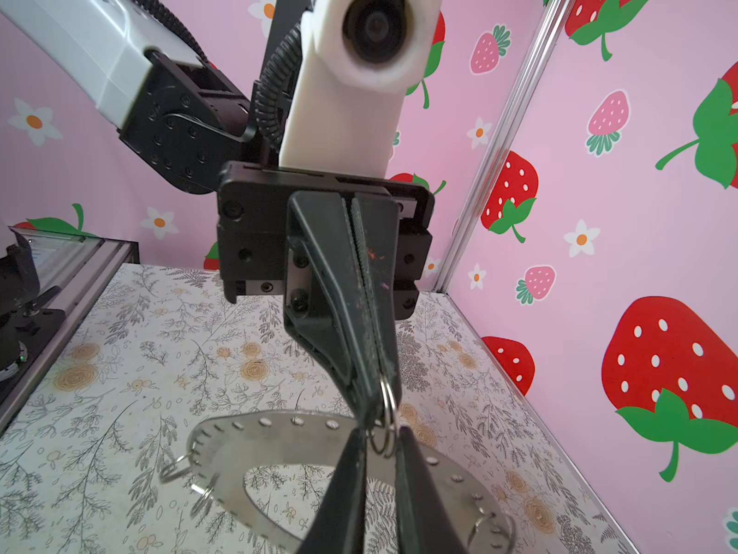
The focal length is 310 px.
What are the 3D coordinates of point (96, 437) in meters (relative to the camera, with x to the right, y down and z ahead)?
(-0.292, 0.161, 0.349)

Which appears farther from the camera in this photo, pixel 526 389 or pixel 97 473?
pixel 526 389

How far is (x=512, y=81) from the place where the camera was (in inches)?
26.12

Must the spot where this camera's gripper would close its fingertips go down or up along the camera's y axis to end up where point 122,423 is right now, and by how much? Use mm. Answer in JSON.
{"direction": "down", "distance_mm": 106}

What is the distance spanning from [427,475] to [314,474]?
35.6 centimetres

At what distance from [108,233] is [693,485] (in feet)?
3.278

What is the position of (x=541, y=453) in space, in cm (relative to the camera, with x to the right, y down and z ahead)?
(27.6, 26.2, 48.8)

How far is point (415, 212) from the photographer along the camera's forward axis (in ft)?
0.540

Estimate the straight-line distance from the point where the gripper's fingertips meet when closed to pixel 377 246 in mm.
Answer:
62

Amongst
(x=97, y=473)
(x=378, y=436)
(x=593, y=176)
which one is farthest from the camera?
(x=593, y=176)

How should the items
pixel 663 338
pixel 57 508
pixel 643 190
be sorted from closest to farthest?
1. pixel 57 508
2. pixel 663 338
3. pixel 643 190

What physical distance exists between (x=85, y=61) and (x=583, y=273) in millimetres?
652

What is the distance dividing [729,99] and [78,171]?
39.06 inches

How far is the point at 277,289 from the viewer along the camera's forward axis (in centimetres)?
15.7

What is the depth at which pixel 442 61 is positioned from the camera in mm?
611

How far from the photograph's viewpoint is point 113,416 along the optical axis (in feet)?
1.215

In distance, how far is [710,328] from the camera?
0.375 meters

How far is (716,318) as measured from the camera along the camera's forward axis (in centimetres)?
37.0

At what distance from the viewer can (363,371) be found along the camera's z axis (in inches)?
3.54

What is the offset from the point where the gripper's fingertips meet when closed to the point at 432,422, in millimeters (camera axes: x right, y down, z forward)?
(97, 161, 387)

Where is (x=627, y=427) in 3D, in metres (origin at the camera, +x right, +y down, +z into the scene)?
(0.383, 0.207, 0.447)

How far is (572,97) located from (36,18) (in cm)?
72.6

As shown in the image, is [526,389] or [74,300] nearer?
[74,300]

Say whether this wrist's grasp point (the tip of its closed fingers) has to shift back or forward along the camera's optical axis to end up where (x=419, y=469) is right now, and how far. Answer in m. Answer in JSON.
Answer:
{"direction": "back", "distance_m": 0.020}

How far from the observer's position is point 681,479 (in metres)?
0.387

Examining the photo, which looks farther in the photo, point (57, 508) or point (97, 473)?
point (97, 473)

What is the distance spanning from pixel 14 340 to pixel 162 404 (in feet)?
0.568
